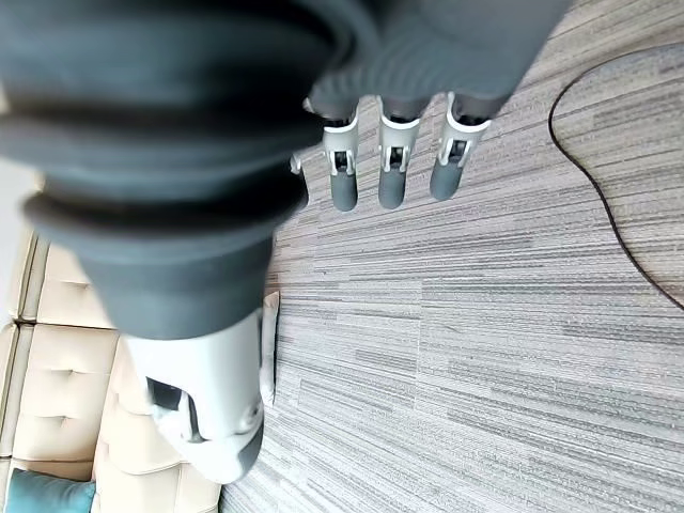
The spot at pixel 90,64 vs the spot at pixel 494,434, which is nearer the lens?

spot at pixel 90,64

depth of the spot at pixel 359,361
Answer in m. Just the number.

0.954

At what distance from the camera does the spot at pixel 295,266 appear? Answer in m. Just the number.

1.248

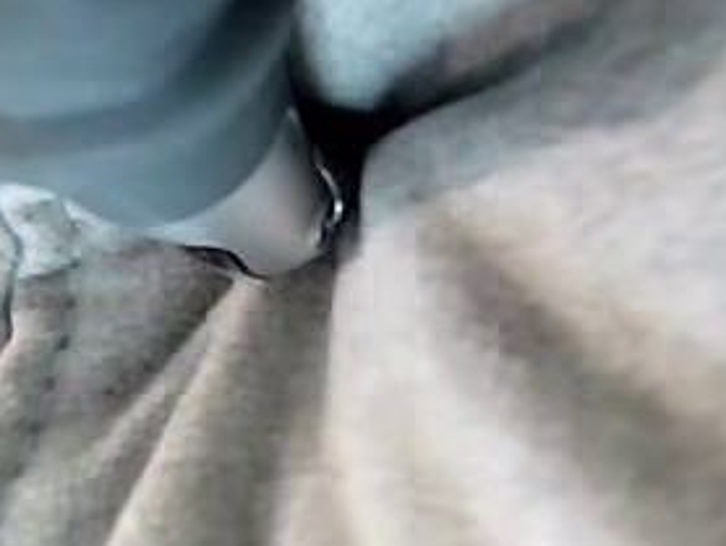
The spot at pixel 677,510 vs the spot at pixel 147,529, which is nearer the lens?

spot at pixel 677,510

depth of the spot at pixel 225,374
Answer in m. Just the number.

0.099

At what distance from the camera does the spot at pixel 165,492 appear? Answer in m. Just the number.

0.090

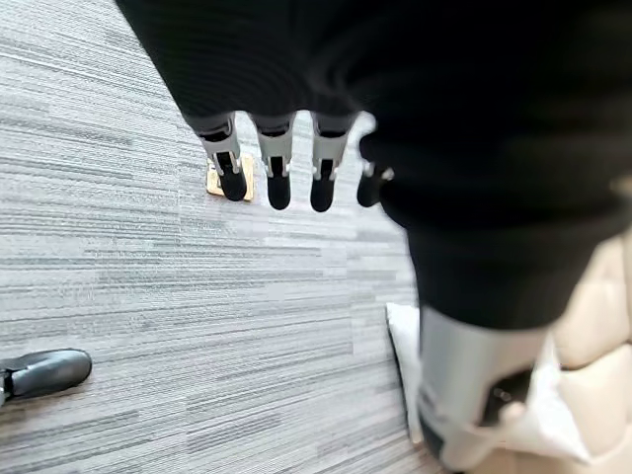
The spot at pixel 580,322 vs the spot at pixel 61,102, which is nearer the lens?

spot at pixel 61,102

depth of the spot at pixel 98,103
Answer in m. Just the number.

0.571

At what distance from the camera does the spot at pixel 214,225 appear? Answer in m. Just the number.

0.668

